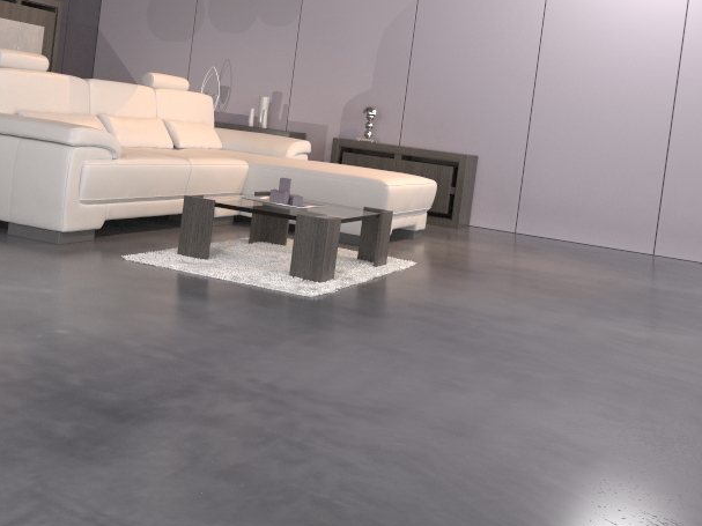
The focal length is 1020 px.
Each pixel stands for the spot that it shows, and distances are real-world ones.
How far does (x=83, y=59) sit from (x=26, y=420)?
291 inches

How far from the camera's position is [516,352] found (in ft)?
11.7

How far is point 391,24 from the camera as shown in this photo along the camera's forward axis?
8.19m

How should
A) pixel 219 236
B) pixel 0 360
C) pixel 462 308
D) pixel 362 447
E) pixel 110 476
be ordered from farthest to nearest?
pixel 219 236
pixel 462 308
pixel 0 360
pixel 362 447
pixel 110 476

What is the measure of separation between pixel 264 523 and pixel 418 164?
6.13 m

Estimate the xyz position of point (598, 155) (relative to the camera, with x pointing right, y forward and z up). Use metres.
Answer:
(1.83, 7.77, 0.81)

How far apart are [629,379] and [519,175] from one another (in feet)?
15.5

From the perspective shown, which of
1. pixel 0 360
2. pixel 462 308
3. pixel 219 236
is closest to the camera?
pixel 0 360

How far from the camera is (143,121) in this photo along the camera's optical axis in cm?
595

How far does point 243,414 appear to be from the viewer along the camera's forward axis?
95.1 inches

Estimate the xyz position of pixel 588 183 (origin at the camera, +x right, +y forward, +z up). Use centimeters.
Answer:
(176, 781, 60)

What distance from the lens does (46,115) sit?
5046mm

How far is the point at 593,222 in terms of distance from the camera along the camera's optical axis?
7.83 metres

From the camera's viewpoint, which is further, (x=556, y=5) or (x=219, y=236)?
(x=556, y=5)

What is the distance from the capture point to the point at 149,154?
5216mm

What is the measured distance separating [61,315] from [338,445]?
1.23 metres

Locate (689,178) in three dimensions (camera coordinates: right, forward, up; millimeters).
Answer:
(2422, 7579, 618)

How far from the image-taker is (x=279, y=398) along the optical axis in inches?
102

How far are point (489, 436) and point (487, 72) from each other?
5.81 metres

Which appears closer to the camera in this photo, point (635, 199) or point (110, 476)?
point (110, 476)

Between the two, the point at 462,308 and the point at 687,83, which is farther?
the point at 687,83

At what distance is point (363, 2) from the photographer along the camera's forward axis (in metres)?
8.25

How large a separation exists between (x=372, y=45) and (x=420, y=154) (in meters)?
1.11
